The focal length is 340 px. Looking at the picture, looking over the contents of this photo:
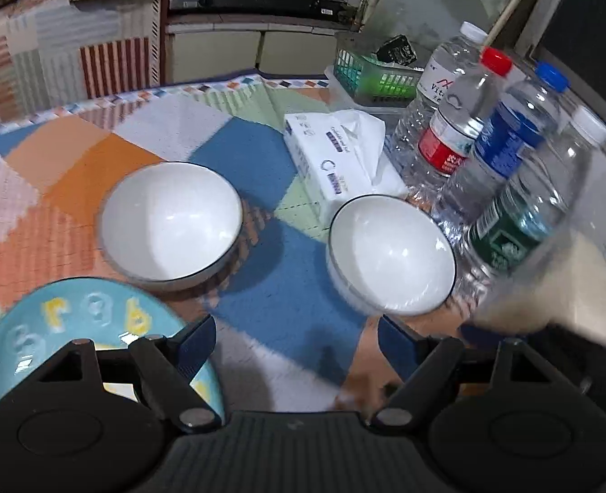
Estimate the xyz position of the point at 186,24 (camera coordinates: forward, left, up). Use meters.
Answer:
(0.916, 0.393, 0.757)

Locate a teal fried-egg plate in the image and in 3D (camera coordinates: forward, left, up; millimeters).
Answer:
(64, 332), at (207, 185, -68)

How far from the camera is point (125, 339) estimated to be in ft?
0.723

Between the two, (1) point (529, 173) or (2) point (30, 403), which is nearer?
(2) point (30, 403)

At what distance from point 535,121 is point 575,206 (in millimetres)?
80

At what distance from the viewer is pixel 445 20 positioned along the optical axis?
65.4cm

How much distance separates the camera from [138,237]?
0.905 feet

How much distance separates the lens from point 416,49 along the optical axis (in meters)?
0.452

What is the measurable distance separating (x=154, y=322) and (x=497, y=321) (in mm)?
298

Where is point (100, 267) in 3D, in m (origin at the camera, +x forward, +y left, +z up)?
(0.271, 0.187, -0.020)

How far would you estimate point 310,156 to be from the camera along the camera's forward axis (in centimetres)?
33.5

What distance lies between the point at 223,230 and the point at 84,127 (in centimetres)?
28.3

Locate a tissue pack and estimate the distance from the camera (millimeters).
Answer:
(335,156), 330 millimeters

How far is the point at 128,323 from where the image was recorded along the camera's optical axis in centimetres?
22.2

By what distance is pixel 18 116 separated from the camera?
2.792 ft

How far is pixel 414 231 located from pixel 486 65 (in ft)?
0.608

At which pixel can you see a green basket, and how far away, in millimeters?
(375, 79), 382 millimeters

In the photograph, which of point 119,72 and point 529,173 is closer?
point 529,173

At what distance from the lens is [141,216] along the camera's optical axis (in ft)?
0.912

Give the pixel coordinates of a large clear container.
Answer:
(596, 278)

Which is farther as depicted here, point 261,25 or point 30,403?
point 261,25
